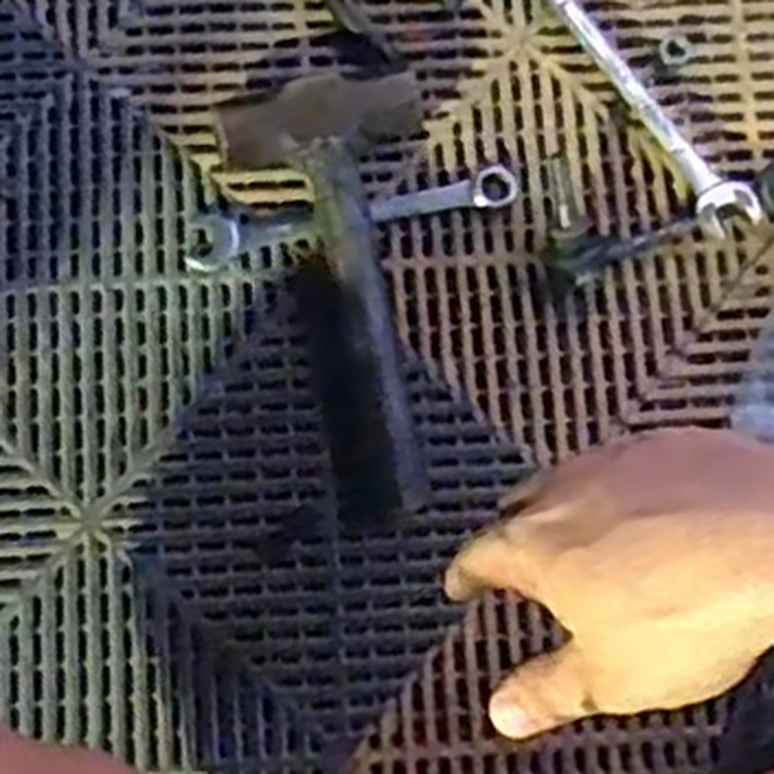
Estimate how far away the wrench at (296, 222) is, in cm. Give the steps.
Opposite edges: (183, 256), (518, 179)
Physical size across the line of sight ≈ 21.1 cm
Apparent size = √((518 - 183)² + (256 - 179)²) = 344 px
Focal length ≈ 1270 px
Distance from the camera = focal length · physical size / apparent size = 1270 · 21.1 / 344 = 77.9 cm
